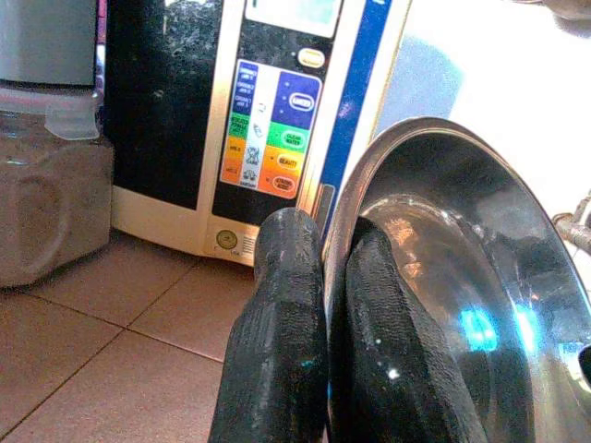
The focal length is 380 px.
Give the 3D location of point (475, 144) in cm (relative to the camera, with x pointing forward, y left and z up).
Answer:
(15.2, -7.2, 3.2)

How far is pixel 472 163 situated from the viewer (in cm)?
16.1

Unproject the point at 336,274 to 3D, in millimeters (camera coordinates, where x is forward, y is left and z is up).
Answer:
(75, -7, -11)

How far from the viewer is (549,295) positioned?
182 millimetres

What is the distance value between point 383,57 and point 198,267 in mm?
247

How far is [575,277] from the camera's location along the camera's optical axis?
17.7 centimetres

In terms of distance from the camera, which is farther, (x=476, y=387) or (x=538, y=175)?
(x=538, y=175)

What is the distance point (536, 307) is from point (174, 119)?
0.282m

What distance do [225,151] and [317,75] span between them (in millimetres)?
95

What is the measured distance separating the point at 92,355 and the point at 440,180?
235 mm

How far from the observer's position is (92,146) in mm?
279

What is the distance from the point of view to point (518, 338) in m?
0.181

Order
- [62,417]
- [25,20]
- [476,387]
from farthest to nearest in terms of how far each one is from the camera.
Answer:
[25,20]
[62,417]
[476,387]

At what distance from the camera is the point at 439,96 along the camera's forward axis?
0.426 m

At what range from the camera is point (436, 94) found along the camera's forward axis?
426 mm

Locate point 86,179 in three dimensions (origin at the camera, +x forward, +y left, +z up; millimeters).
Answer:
(282, 163, 33)

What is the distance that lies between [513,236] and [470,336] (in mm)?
54

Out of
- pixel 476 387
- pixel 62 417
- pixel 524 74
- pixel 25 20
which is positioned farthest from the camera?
pixel 524 74

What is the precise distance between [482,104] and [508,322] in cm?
31.7

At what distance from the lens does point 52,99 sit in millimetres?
248

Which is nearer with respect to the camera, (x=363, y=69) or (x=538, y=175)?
(x=363, y=69)

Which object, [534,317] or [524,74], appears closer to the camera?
[534,317]

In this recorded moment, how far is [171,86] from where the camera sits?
0.975 feet
